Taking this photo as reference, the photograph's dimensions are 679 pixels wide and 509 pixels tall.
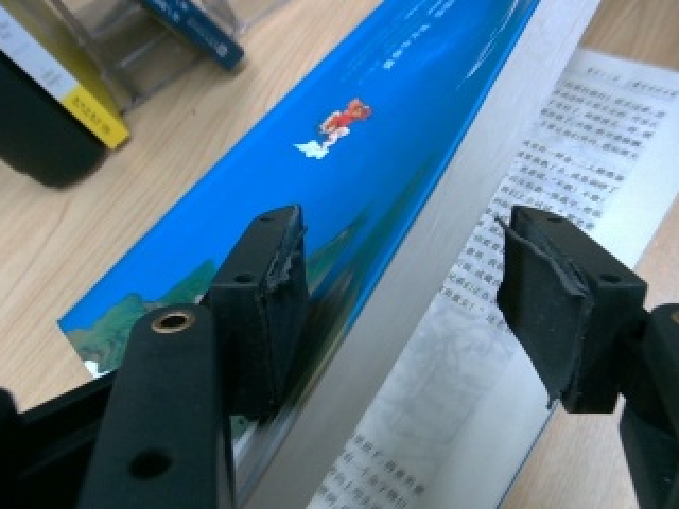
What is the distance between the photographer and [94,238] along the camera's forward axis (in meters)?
0.25

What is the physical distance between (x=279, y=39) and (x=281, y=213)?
0.752ft

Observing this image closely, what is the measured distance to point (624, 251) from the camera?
175mm

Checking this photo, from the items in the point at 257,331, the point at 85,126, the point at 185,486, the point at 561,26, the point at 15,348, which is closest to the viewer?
the point at 185,486

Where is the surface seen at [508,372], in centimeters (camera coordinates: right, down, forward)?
(6.3, 4.4, 16.6)

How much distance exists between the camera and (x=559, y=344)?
0.261 feet

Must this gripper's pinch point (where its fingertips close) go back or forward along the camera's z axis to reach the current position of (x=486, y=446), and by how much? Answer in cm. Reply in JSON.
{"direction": "forward", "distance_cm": 4.5}

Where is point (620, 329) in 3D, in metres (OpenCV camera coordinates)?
(0.046, 0.012, 0.071)

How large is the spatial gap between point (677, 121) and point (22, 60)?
0.988 ft

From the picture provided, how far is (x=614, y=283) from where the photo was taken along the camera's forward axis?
7.0 centimetres

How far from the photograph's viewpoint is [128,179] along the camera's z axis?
266mm

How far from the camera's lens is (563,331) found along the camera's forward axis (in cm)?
7.8

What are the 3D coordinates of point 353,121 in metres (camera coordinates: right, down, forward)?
(0.006, -0.055, 0.190)

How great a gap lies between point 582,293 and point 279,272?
0.05m

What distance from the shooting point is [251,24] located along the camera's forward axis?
0.31 meters

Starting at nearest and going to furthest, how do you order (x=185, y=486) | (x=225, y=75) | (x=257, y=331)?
(x=185, y=486)
(x=257, y=331)
(x=225, y=75)

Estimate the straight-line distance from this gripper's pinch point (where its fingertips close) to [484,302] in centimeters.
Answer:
8.1

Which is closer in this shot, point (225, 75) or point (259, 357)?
point (259, 357)

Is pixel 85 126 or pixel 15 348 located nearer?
pixel 15 348

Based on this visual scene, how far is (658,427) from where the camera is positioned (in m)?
0.06

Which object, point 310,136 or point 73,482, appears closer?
point 73,482

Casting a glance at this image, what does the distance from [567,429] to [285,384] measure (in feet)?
0.38

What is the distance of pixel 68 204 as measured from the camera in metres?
0.27

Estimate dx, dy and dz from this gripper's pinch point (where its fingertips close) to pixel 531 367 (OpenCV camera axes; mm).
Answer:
(52, 35, 53)

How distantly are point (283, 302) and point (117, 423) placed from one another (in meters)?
0.04

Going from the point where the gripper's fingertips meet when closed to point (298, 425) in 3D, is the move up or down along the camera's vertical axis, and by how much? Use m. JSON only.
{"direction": "down", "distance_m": 0.025}

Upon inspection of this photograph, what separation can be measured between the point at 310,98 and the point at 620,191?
14.1cm
